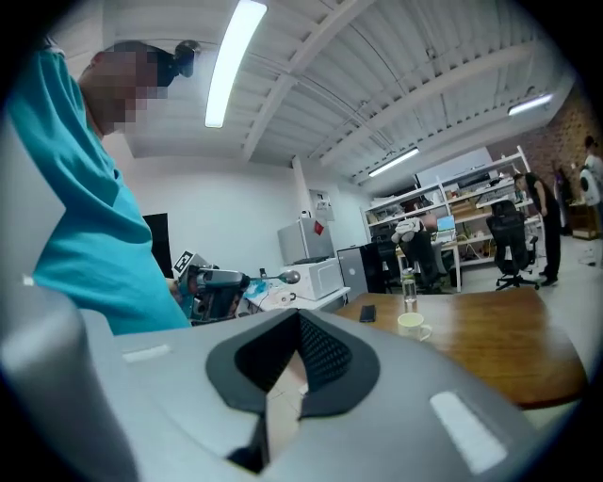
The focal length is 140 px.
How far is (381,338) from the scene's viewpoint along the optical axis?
0.062 meters

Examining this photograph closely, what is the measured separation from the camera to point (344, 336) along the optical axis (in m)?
0.067

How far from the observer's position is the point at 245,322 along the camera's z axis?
0.263 feet

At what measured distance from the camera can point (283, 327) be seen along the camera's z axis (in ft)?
0.287

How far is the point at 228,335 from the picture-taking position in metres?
0.062

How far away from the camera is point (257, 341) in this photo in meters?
0.065
